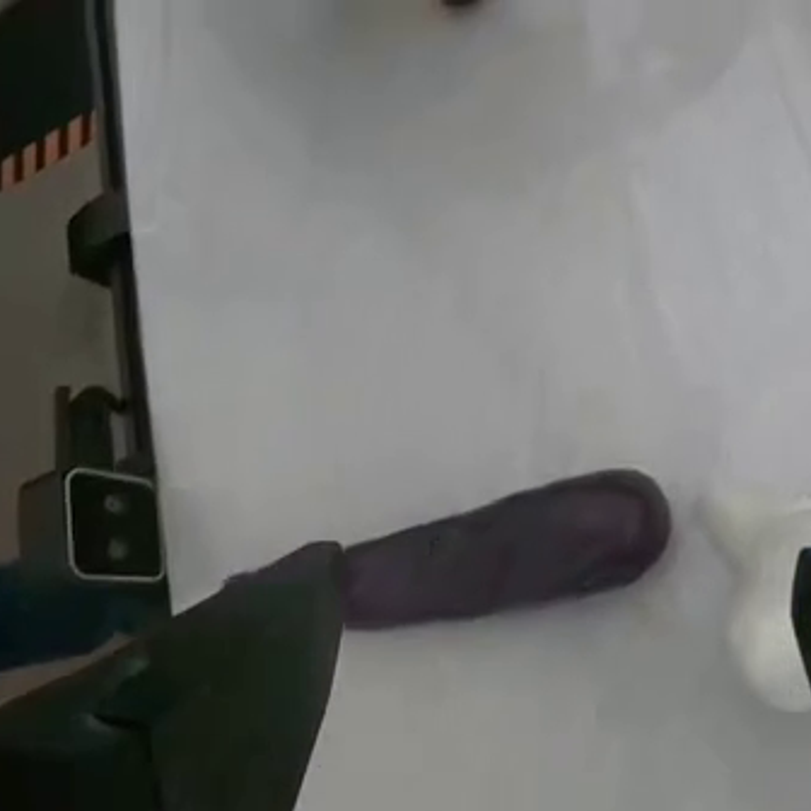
[INFO] axial distance tip to the pale bulb at pixel (x=766, y=614): 0.11m
[INFO] tool tip to the long purple vegetable at pixel (x=500, y=549) along axis: 0.11m
[INFO] Image-frame vertical shift to point the fingers at the pale bulb at pixel (x=766, y=614): down
